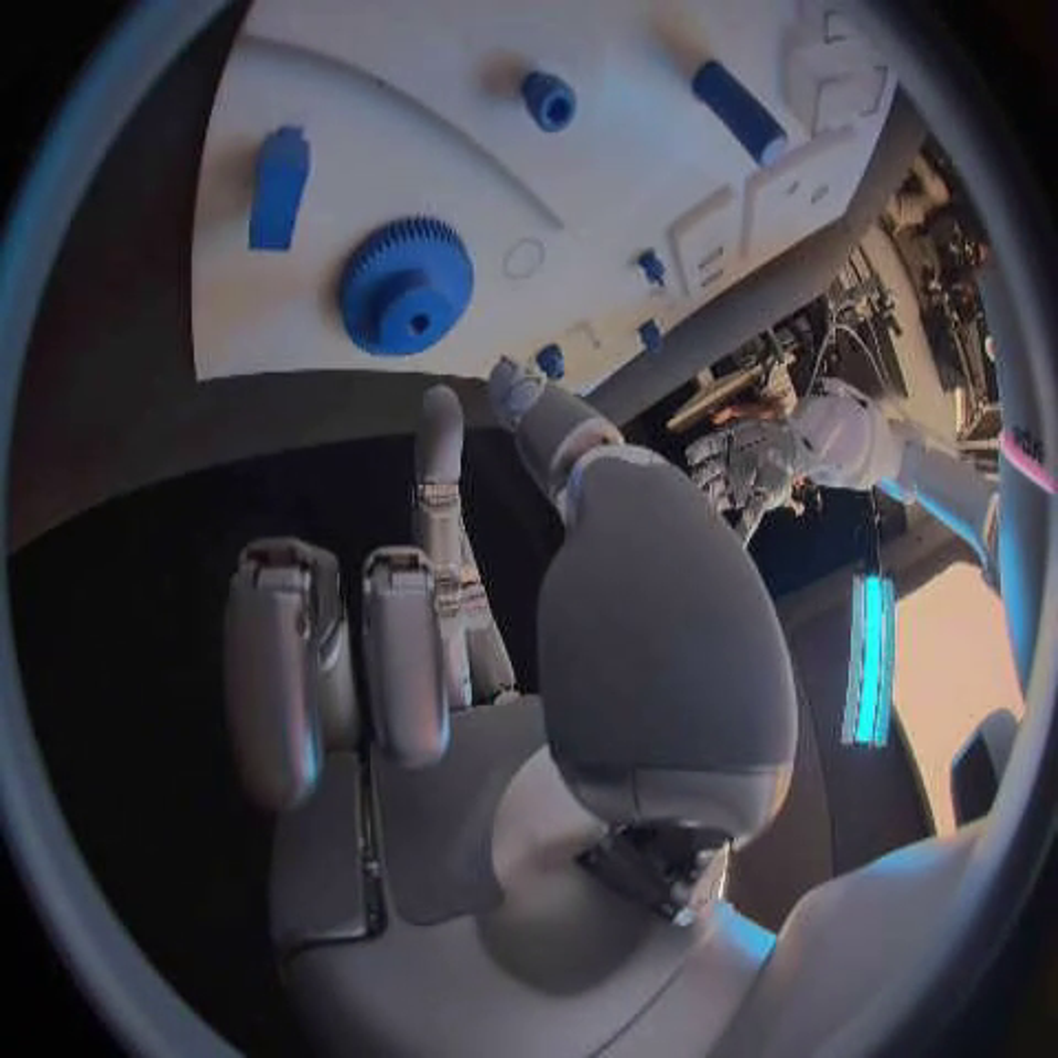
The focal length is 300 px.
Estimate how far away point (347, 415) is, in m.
0.18
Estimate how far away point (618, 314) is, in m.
0.22
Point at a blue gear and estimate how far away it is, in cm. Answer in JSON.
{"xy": [408, 281], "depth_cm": 9.3}
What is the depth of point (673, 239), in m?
0.15
